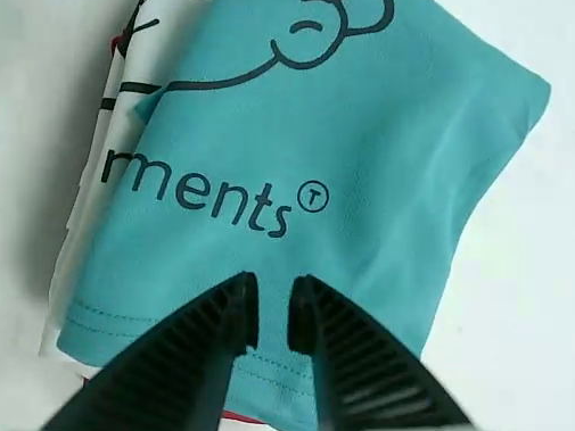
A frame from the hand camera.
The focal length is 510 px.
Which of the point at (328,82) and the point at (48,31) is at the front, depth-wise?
The point at (328,82)
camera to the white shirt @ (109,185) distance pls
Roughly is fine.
About 19 centimetres
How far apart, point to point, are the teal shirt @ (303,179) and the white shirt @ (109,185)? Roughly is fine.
About 7 centimetres
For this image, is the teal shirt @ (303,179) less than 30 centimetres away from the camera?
Yes
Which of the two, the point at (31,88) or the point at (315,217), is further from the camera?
The point at (31,88)
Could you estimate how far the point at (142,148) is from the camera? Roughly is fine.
About 18 centimetres
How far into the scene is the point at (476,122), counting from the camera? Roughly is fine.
About 19 centimetres
